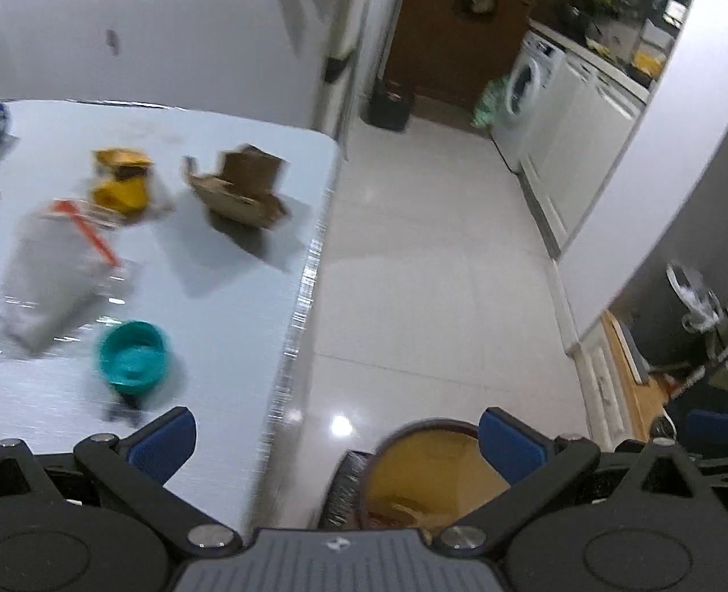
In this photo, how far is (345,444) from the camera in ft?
3.41

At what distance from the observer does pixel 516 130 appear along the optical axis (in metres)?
2.37

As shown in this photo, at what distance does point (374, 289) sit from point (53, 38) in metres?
1.33

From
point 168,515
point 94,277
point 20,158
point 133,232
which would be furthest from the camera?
point 20,158

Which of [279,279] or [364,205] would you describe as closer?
[279,279]

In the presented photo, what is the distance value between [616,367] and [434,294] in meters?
0.68

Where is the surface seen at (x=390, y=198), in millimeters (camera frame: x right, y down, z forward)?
(122, -431, 1864)

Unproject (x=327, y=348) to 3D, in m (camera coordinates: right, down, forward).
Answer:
(-0.104, 0.153, 1.232)

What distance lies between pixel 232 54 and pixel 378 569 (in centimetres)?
111.5

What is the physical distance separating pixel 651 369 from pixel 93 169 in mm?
1450

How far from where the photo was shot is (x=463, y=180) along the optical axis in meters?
2.17

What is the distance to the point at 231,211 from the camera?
0.34 metres

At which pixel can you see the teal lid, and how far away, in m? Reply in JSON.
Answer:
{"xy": [132, 355], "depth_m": 0.252}

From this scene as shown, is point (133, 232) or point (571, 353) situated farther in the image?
point (571, 353)

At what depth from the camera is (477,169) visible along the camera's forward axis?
2311 millimetres

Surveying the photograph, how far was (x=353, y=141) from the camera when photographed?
2188mm

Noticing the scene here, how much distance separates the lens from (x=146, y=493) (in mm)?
67

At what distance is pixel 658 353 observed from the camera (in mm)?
1111
